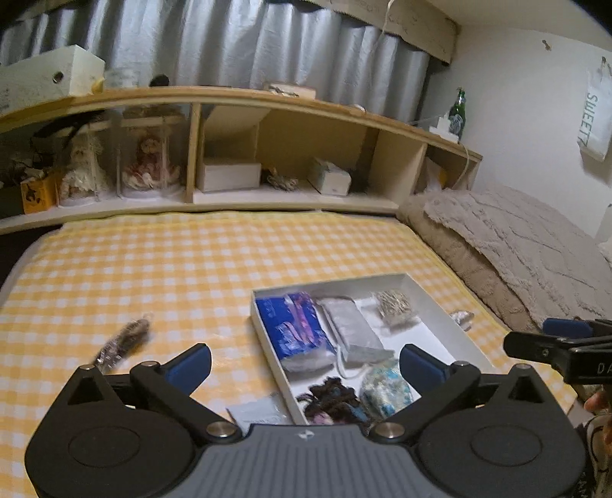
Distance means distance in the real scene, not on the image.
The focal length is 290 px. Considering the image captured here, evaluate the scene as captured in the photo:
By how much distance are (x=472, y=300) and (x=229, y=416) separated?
2.032 ft

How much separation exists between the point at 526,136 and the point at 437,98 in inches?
20.47

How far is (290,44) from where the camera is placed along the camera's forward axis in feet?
2.396

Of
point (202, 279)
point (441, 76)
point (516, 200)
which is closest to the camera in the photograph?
point (202, 279)

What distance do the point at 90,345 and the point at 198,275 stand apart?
0.232 metres

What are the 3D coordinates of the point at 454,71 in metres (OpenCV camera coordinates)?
(0.686, -0.956, 0.919)

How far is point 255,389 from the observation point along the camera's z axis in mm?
349

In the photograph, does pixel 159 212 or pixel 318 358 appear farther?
pixel 159 212

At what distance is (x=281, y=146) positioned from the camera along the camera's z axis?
88.7 centimetres

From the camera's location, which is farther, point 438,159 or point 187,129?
point 438,159

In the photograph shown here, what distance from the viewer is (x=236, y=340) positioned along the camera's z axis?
0.406 metres

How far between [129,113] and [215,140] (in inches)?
11.07

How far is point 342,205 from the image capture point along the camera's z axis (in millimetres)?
848

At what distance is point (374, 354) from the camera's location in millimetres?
405

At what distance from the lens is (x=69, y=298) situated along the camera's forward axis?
35.1 centimetres

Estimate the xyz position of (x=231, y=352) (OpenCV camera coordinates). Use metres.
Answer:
(-0.104, 0.103, 0.387)

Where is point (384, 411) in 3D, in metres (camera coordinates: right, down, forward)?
(0.094, 0.156, 0.304)

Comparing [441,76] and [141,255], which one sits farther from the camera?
[441,76]

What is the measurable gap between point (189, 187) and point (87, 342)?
1.468 ft

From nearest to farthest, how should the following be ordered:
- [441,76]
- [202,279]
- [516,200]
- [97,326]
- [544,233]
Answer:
[97,326], [202,279], [544,233], [516,200], [441,76]

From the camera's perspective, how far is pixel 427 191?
3.349 feet

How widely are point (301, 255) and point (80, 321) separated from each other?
1.482 ft

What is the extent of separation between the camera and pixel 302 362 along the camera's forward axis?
0.354 m
